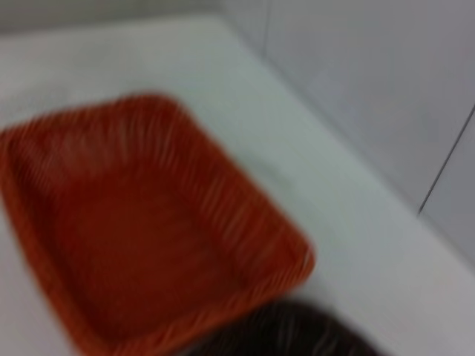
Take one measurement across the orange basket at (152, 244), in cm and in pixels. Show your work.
Physical span ~ 20.6 cm
Edge pixels: (33, 269), (233, 165)
Span in the image = sqrt((233 - 33)**2 + (269 - 165)**2) = 225 px
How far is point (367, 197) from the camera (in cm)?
54.5
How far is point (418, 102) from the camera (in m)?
0.493
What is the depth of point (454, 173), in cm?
48.2
